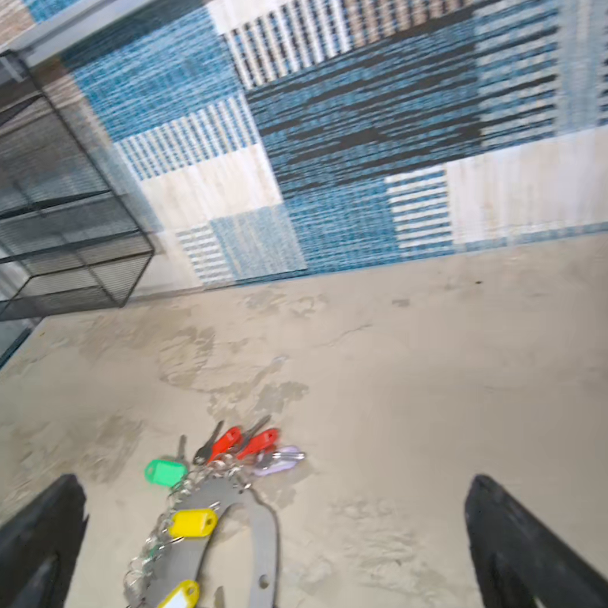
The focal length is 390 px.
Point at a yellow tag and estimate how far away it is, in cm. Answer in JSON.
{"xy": [195, 522], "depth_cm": 36.0}
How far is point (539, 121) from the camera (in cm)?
41.1
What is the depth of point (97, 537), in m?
0.401
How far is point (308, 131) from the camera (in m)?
0.479
